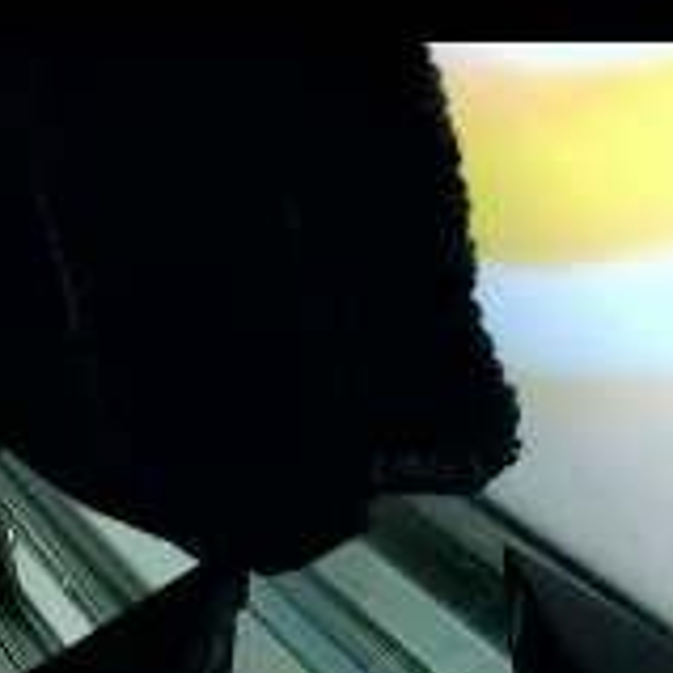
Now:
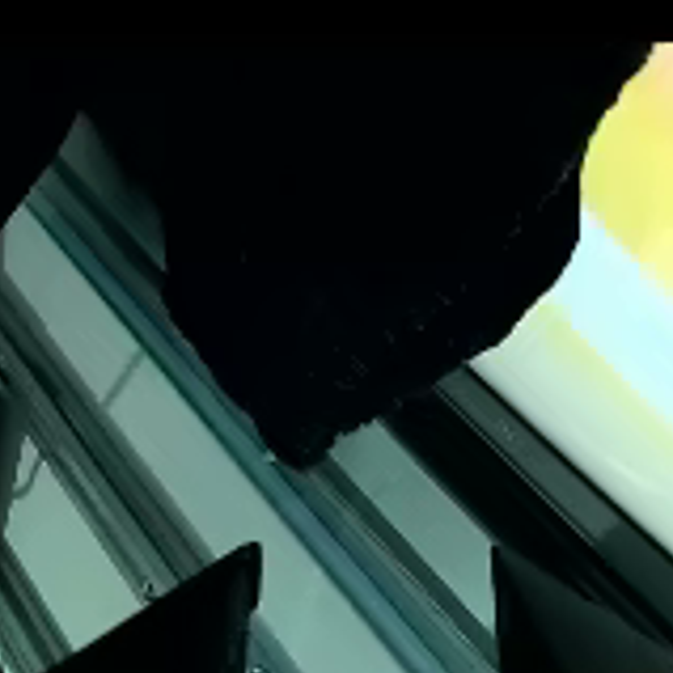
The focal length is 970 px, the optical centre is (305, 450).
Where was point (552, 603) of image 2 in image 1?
on the gripper
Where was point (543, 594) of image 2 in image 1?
on the gripper
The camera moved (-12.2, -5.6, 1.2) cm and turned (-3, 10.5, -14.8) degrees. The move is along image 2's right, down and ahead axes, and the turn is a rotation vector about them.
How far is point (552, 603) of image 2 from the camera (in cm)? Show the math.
Same point in image 1: it moves with the camera, so can't triangulate
Estimated depth ~ 14.1 cm
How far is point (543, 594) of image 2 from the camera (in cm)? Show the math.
Same point in image 1: it moves with the camera, so can't triangulate
Estimated depth ~ 14.5 cm
